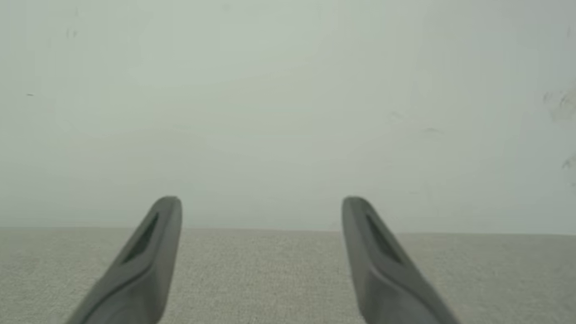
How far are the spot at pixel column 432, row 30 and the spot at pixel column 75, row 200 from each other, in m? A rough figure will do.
Looks like 0.66 meters.

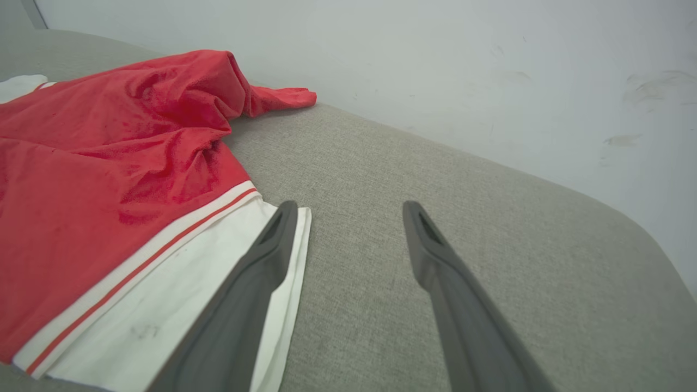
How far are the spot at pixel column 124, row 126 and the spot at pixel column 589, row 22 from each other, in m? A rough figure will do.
Looks like 0.60 meters.

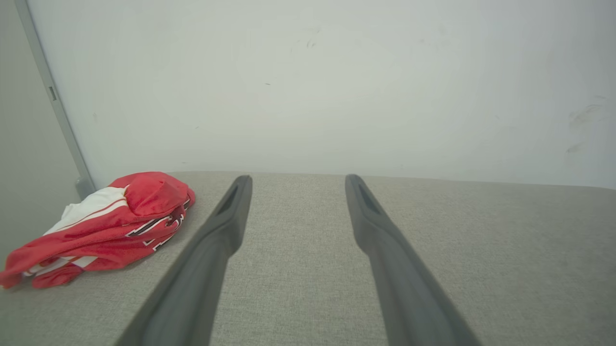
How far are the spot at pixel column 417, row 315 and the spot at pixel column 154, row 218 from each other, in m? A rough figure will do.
Looks like 0.30 meters.

